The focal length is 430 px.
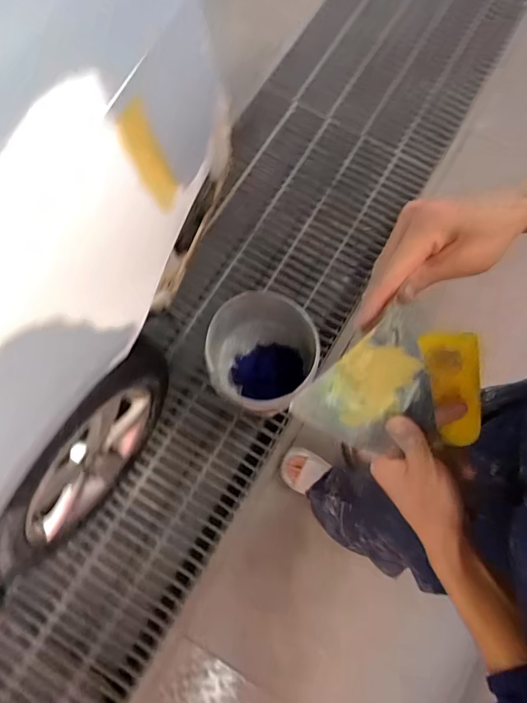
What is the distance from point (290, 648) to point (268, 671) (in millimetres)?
74

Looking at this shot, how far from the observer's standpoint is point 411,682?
42.28 inches

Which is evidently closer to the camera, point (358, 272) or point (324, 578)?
point (324, 578)

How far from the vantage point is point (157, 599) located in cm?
123.5

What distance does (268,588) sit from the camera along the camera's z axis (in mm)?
1209

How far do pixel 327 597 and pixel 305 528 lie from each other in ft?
0.613

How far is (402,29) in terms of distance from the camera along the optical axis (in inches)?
72.85

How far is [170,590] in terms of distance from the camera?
1244 millimetres

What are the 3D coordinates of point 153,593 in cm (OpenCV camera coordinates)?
(-31.2, 69.1, 123.7)

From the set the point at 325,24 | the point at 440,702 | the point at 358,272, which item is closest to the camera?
the point at 440,702

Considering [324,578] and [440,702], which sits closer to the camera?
[440,702]

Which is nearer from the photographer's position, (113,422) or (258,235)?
(113,422)

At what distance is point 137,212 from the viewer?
0.700 meters

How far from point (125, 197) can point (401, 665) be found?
1.251m

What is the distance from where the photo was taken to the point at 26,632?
3.841ft

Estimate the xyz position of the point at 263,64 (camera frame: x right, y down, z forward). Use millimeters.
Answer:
(1, -1270, 1924)

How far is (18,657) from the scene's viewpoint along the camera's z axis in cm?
117.3

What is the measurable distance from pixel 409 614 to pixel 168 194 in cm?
119.4

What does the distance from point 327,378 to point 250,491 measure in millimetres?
1057

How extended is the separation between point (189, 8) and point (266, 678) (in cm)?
140.3

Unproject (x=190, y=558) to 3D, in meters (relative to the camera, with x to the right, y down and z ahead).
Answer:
(-0.214, 0.605, 1.268)

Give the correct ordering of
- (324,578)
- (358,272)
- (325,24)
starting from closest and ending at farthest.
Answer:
(324,578), (358,272), (325,24)

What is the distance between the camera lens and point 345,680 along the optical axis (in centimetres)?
108.6
